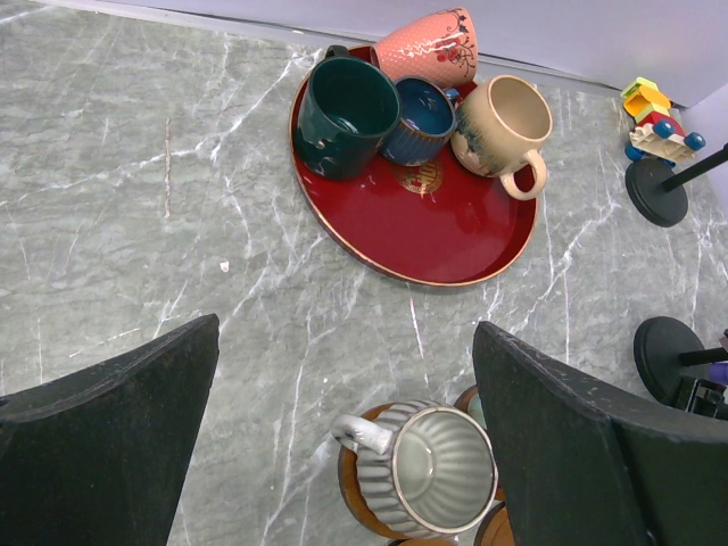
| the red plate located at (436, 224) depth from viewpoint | 490 mm |
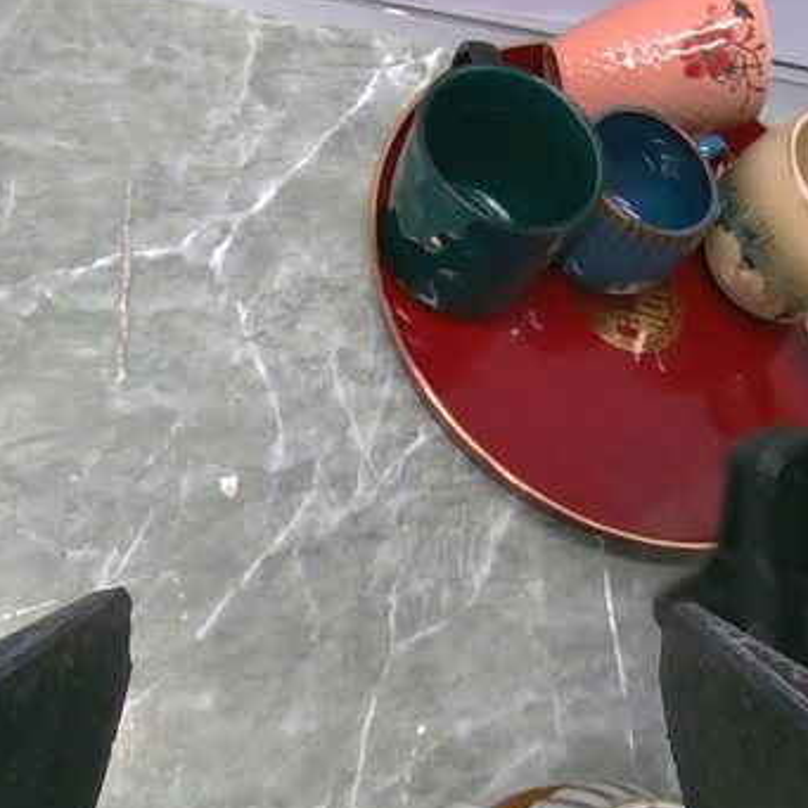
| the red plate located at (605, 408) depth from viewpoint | 477 mm |
